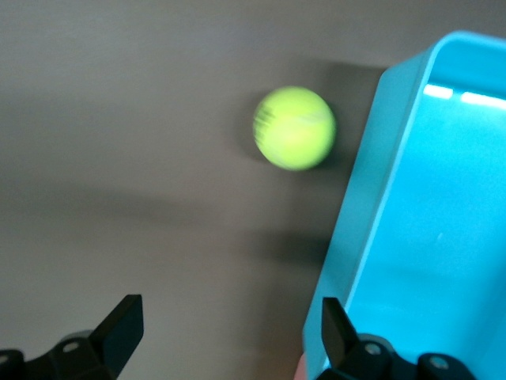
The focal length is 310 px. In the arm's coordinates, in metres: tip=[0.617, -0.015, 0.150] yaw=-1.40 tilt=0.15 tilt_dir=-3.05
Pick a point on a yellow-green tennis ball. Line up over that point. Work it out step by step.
Yellow-green tennis ball: pixel (294, 124)
Going straight down, the gripper lands at: (244, 210)
Gap right in the picture ≈ 0.042 m
Gap up in the picture ≈ 0.088 m
Picture right, in the arm's axes = (cos(yaw), sin(yaw)) = (cos(-1.40), sin(-1.40)) = (0.170, -0.985)
Picture up, in the arm's axes = (-sin(yaw), cos(yaw)) = (0.985, 0.170)
Move = gap right × picture right + gap up × picture up = 0.042 × (0.170, -0.985) + 0.088 × (0.985, 0.170) = (0.094, -0.026) m
New position = tip + move = (0.617, -0.015) + (0.094, -0.026) = (0.711, -0.041) m
Length of the move = √(0.094² + (-0.026)²) = 0.098 m
Already lined up (within 0.02 m)? 0.098 ≥ 0.02, so no
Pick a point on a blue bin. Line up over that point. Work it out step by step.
Blue bin: pixel (415, 264)
Going straight down, the gripper lands at: (244, 210)
Gap right in the picture ≈ 0.183 m
Gap up in the picture ≈ -0.065 m
Picture right, in the arm's axes = (cos(yaw), sin(yaw)) = (cos(-1.40), sin(-1.40)) = (0.170, -0.985)
Picture up, in the arm's axes = (-sin(yaw), cos(yaw)) = (0.985, 0.170)
Move = gap right × picture right + gap up × picture up = 0.183 × (0.170, -0.985) + (-0.065) × (0.985, 0.170) = (-0.033, -0.191) m
New position = tip + move = (0.617, -0.015) + (-0.033, -0.191) = (0.584, -0.206) m
Length of the move = √((-0.033)² + (-0.191)²) = 0.194 m
Already lined up (within 0.02 m)? 0.194 ≥ 0.02, so no
